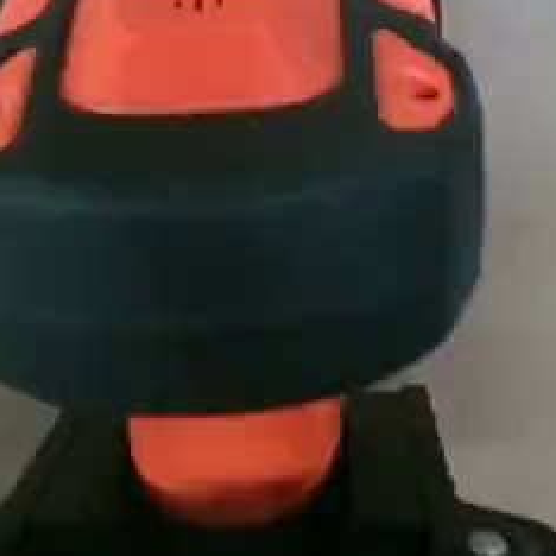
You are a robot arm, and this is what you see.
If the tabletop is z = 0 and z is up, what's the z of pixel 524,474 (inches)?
0.0 inches
